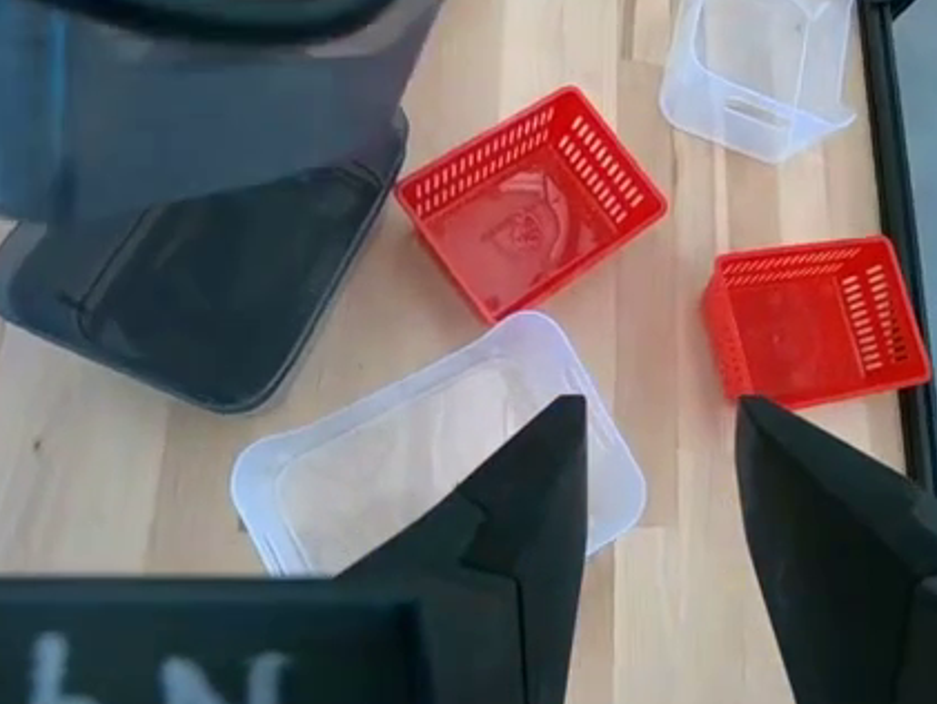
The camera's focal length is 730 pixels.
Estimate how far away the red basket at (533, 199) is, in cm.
51.7
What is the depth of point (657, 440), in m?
0.528
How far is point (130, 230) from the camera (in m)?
0.456
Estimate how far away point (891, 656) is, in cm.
6.2
